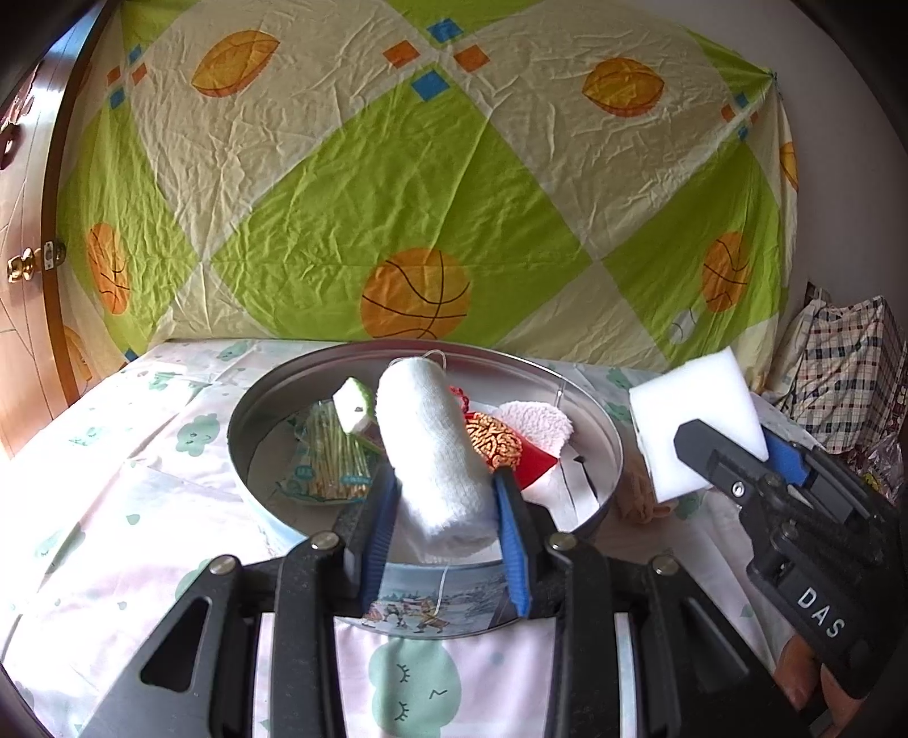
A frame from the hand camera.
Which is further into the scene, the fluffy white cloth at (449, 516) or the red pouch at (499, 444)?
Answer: red pouch
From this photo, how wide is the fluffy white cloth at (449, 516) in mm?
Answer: 29
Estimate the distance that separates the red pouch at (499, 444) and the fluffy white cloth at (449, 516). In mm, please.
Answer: 145
